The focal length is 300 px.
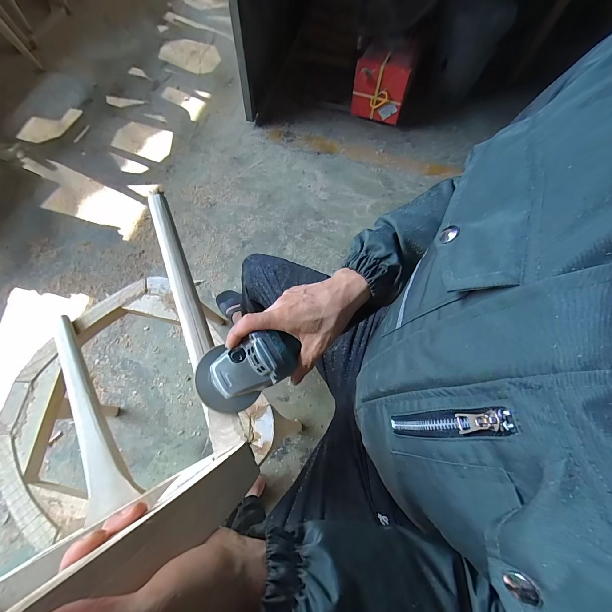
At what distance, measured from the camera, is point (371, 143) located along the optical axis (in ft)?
5.122

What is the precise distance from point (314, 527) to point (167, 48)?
2.208 metres

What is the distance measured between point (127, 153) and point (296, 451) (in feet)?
5.021

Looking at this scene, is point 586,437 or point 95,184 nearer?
point 586,437

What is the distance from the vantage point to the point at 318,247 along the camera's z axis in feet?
4.241

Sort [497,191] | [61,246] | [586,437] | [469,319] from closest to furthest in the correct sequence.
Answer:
1. [586,437]
2. [469,319]
3. [497,191]
4. [61,246]

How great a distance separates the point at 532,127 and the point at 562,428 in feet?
0.604

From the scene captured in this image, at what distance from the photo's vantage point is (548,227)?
15.6cm

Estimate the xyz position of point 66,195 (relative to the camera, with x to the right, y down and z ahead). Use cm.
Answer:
(-106.9, -49.5, 134.4)

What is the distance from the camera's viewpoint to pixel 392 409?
25.3 cm

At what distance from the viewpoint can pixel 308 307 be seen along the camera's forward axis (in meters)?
0.354

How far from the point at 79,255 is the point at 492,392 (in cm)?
154.1

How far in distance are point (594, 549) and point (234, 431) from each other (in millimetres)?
346

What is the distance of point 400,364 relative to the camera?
9.16 inches

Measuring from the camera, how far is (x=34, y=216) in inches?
51.85

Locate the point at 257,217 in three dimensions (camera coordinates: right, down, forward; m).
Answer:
(-0.217, -0.395, 1.342)

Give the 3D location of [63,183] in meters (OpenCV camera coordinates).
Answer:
(-1.100, -0.557, 1.367)

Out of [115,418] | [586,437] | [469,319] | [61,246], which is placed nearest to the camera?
[586,437]

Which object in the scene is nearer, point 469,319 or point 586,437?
point 586,437

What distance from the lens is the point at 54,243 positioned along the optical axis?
127.7 cm

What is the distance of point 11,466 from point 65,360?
210 millimetres

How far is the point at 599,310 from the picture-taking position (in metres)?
0.123

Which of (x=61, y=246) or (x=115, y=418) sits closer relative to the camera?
(x=115, y=418)
